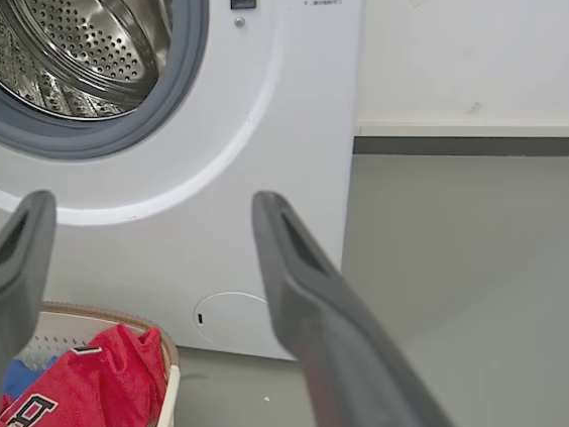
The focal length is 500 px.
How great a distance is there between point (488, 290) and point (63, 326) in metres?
0.627

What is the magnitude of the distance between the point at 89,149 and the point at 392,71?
2.401 feet

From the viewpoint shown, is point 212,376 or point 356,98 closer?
point 356,98

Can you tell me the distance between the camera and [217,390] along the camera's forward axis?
679 mm

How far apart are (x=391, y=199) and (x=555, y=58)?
0.394m

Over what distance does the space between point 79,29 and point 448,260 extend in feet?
2.410

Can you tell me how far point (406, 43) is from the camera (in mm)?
1049

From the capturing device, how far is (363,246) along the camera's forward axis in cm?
93.3

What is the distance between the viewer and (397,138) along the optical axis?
3.811 feet

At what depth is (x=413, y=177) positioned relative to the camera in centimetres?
111.6

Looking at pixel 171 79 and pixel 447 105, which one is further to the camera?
pixel 447 105

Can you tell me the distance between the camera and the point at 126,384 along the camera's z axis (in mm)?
522

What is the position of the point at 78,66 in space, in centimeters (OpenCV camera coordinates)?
(-36.7, -26.8, 83.4)

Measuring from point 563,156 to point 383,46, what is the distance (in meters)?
0.434

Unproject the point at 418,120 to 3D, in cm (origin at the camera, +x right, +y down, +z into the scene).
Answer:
(26.7, -19.6, 113.7)

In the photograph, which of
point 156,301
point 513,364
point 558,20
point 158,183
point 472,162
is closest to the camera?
point 158,183

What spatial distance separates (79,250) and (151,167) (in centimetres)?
15.8

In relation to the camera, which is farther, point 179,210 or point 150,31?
point 150,31

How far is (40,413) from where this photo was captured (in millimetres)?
482

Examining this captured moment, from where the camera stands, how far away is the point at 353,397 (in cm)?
7.5

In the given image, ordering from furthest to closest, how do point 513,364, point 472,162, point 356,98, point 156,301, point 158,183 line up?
point 472,162, point 513,364, point 156,301, point 158,183, point 356,98

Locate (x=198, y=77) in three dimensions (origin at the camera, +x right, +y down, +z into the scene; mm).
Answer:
(-82, -133, 476)

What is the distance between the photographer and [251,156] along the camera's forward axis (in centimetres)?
50.1
